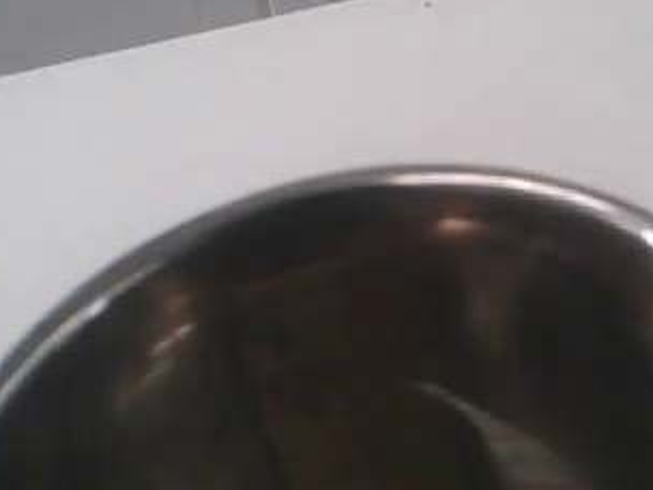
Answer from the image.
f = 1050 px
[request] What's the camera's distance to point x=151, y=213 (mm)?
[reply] The photo places point x=151, y=213 at a depth of 364 mm.
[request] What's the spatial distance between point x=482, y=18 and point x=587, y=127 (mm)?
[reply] The direct distance between point x=482, y=18 and point x=587, y=127 works out to 79 mm.
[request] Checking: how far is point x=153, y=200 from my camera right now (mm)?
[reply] The photo places point x=153, y=200 at a depth of 368 mm.
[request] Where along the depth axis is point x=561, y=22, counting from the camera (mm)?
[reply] From the viewpoint of this photo, point x=561, y=22 is 421 mm away.
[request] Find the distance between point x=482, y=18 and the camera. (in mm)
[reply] The z-distance from the camera to point x=482, y=18 is 428 mm.
